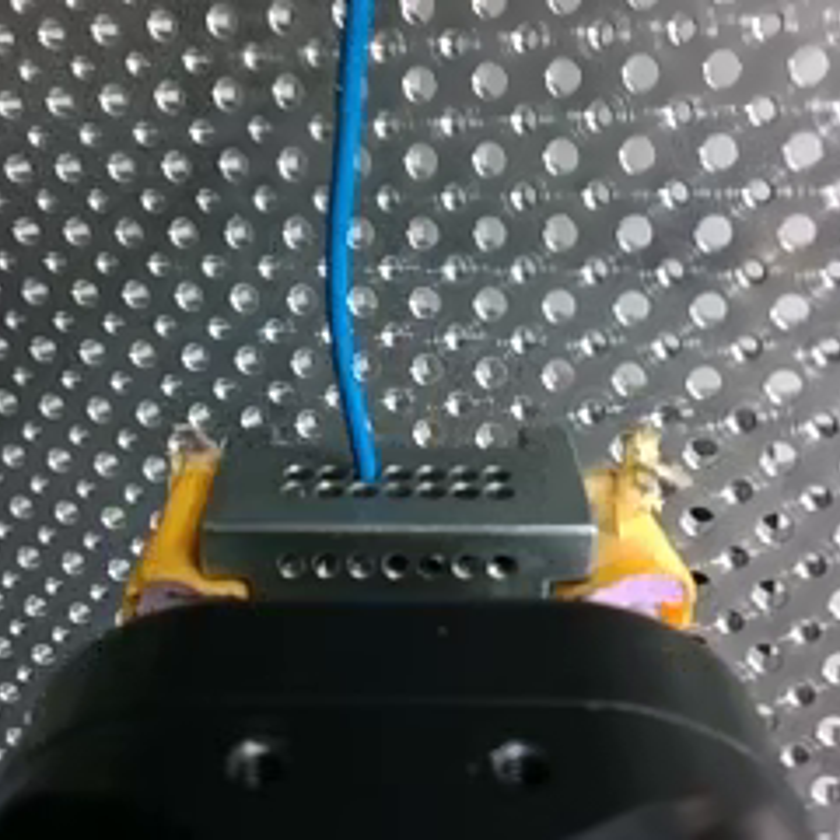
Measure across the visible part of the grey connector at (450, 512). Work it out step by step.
Actual size ≈ 4.2 cm
Edge pixels: (204, 512), (589, 512)
Size in pixels = 589 − 204 = 385 px
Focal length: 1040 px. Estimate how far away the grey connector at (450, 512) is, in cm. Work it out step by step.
Distance = focal length × actual size / size in pixels = 1040 × 4.2 / 385 = 11.3 cm
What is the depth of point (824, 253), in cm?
26.6
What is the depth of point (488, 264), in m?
0.298
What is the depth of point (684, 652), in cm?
8.2
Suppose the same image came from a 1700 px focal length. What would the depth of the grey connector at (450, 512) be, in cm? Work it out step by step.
Distance = focal length × actual size / size in pixels = 1700 × 4.2 / 385 = 18.5 cm
